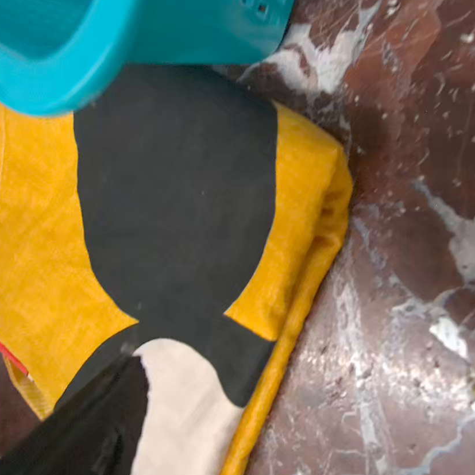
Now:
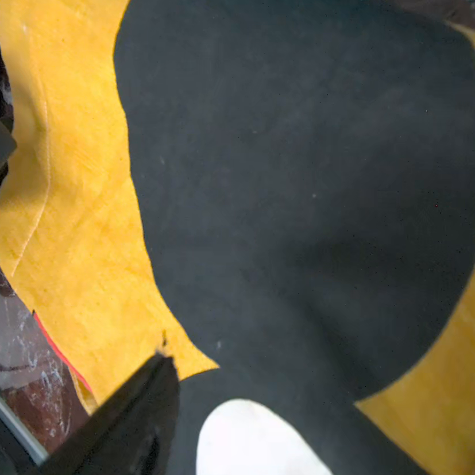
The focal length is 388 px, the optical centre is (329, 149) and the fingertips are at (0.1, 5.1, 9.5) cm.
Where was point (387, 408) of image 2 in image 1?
[239, 307]
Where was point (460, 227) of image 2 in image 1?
[267, 201]
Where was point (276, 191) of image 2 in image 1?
[182, 194]
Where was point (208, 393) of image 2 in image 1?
[131, 341]
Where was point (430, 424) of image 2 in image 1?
[257, 305]
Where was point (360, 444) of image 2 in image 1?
[226, 334]
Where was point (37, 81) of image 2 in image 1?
out of view
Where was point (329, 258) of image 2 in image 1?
[211, 231]
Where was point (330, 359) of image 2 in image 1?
[212, 294]
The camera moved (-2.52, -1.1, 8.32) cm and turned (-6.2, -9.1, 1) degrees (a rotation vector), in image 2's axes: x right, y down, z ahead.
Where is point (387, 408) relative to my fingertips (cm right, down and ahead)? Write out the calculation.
Match in image 1: (239, 307)
Lens distortion: small
With the camera's turn undone = (239, 307) rotated by (6.2, 9.1, -1) degrees = (307, 258)
Disparity in y = 258 − 408 = -150 px
Pixels from centre = 258 − 149 = 109 px
Depth = (focal length × move down − pixels from centre × move ahead) ÷ disparity = (388 × (-1.1) − 109 × 8.32) ÷ (-150) = (-426.8 − 906.88) ÷ (-150) = -1333.68 ÷ (-150) = 8.9 cm
Right of the camera ≈ 1.3 cm
Down from the camera ≈ 5.5 cm
Offset = (right, down, depth) − fingertips = (1.3, 5.5, 8.9) − (0.1, 5.1, 9.5) = (1.2, 0.4, -0.6) cm
If I closed now, would that point be between the fingertips? yes
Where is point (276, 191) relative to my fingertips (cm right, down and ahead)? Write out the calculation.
Match in image 1: (182, 194)
Lens distortion: small, but non-square pixels can throw off triangulation
Depth by eye ≈ 11.5 cm
Right of the camera = (x − centre x) × depth ÷ focal length = (276 − 329) × 11.5 ÷ 388 = -1.6 cm
Down from the camera = (y − centre y) × depth ÷ focal length = (191 − 149) × 11.5 ÷ 388 = 1.2 cm
Offset = (right, down, depth) − fingertips = (-1.6, 1.2, 11.5) − (0.1, 5.1, 9.5) = (-1.7, -3.9, 2.0) cm
If I closed now, would that point be between the fingertips? no
